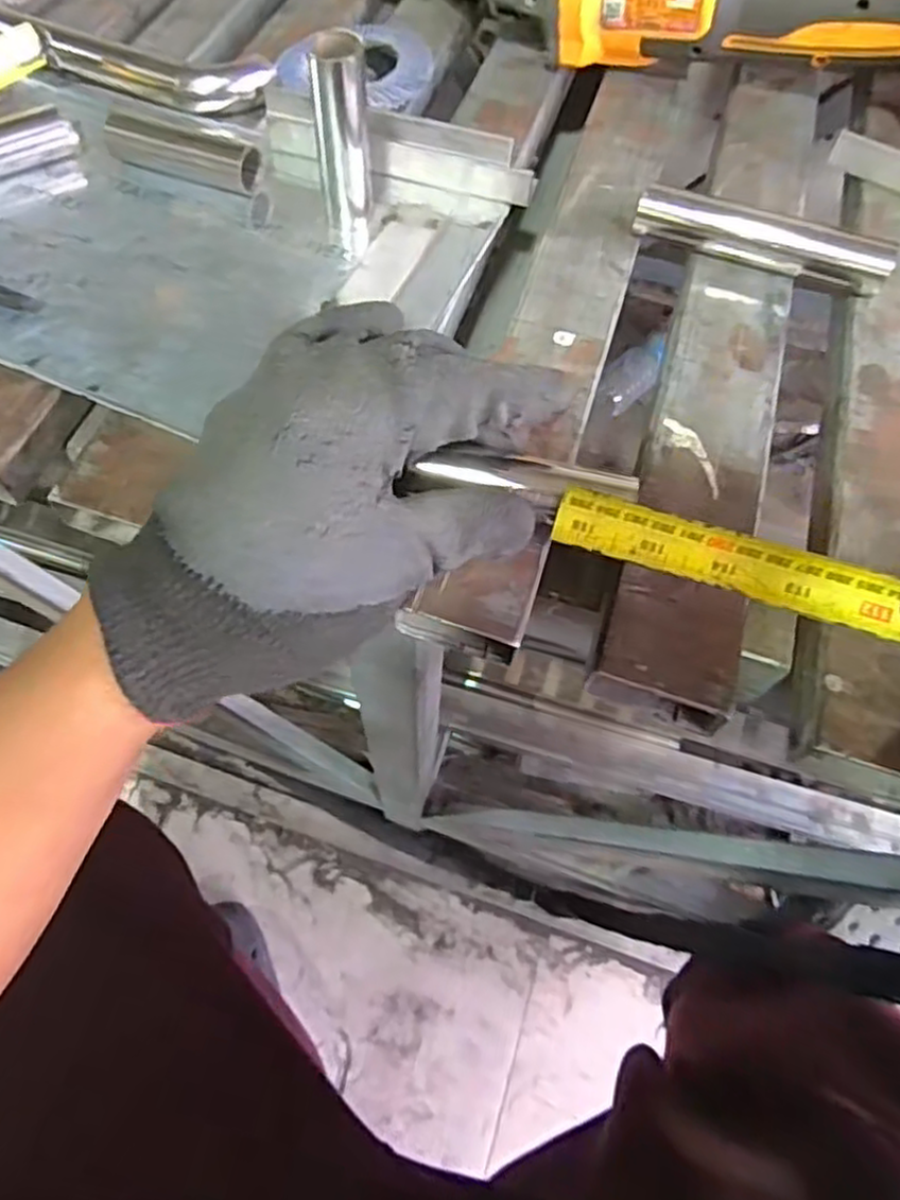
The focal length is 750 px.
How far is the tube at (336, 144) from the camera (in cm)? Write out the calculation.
Opposite edges: (336, 29), (349, 261)
Real span ≈ 10.9 cm
Span in pixels = √((349 - 336)² + (261 - 29)²) = 232 px
Depth = focal length × real span / span in pixels = 750 × 10.9 / 232 = 35.2 cm
